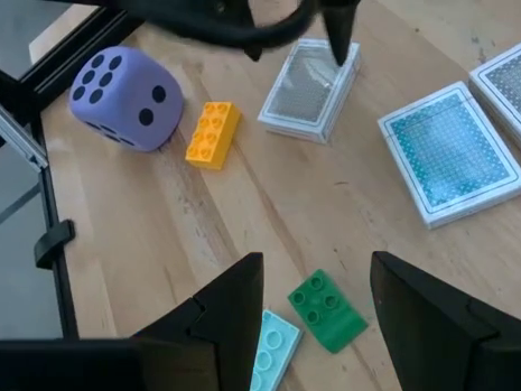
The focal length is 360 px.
> After rotating the picture half a turn, is the teal card @ 454,151 on the right or left of the green brick @ 327,308?
left
> Zoomed in at the bottom of this image and scrolling up, which of the green brick @ 327,308 or the teal card @ 454,151 comes into view first?
the green brick
> If the picture were rotated 90 degrees to the left, would the teal card @ 454,151 sit above or below the green brick @ 327,308?
above
